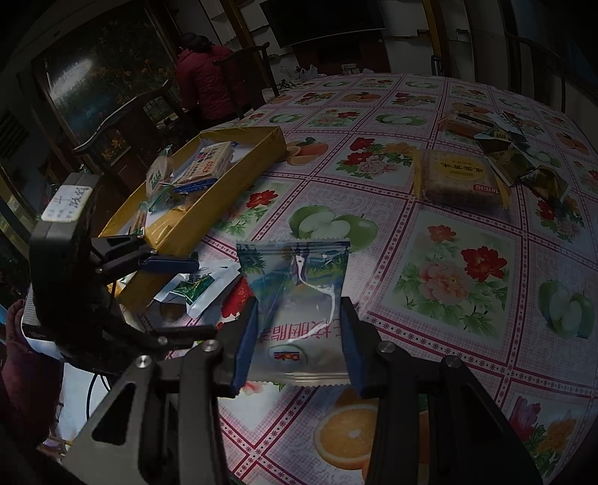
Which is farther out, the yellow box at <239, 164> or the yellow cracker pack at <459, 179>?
yellow box
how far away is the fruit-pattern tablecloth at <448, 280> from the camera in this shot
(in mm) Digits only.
138
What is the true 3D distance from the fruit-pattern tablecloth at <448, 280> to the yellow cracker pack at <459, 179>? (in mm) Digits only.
98
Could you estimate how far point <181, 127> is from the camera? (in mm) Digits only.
1356
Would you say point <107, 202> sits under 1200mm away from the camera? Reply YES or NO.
NO
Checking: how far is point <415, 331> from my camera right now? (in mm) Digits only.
126
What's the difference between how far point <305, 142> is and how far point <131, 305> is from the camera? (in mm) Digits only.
139
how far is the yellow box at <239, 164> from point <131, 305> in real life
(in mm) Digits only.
204
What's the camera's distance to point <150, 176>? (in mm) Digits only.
338
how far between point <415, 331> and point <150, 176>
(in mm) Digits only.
439
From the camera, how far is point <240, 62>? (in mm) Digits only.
981
